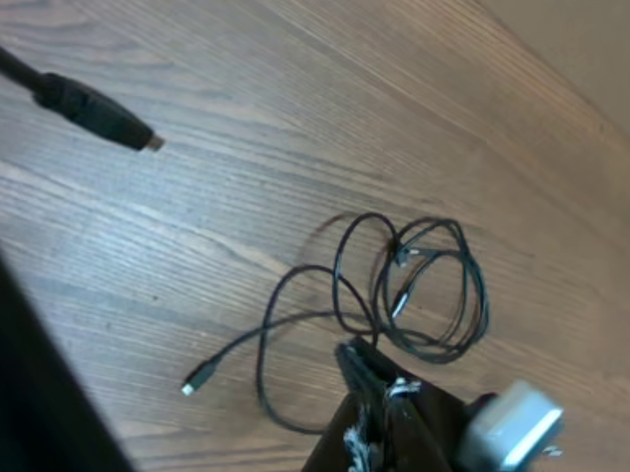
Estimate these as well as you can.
Does the camera see the spot at pixel x=441, y=210 at a greater distance than the spot at pixel x=166, y=126? Yes or no?
Yes.

Give me the depth of the spot at pixel x=288, y=362. Report lengths in inches. A rough figure will do. Answer in a sentence.
The camera sees the spot at pixel x=288, y=362 at a depth of 20 inches.

I need the actual distance from the spot at pixel x=433, y=303 to the spot at pixel x=288, y=362, not the on-screen one. Report lengths in inches. A rough figure will do. Answer in a sentence.
The actual distance between the spot at pixel x=433, y=303 and the spot at pixel x=288, y=362 is close to 7 inches.

